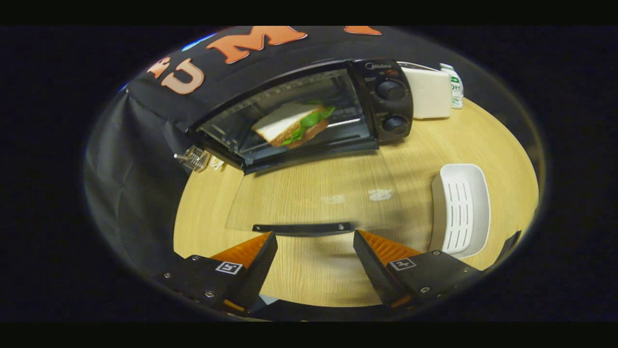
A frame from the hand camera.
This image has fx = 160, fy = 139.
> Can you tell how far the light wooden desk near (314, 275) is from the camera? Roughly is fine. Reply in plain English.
From the viewpoint of this photo, the light wooden desk near (314, 275) is 19 centimeters away.
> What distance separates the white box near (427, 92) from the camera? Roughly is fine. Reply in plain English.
The z-distance from the camera to the white box near (427, 92) is 19 centimeters.
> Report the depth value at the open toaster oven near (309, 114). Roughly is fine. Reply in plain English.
The camera sees the open toaster oven near (309, 114) at a depth of 22 centimeters.
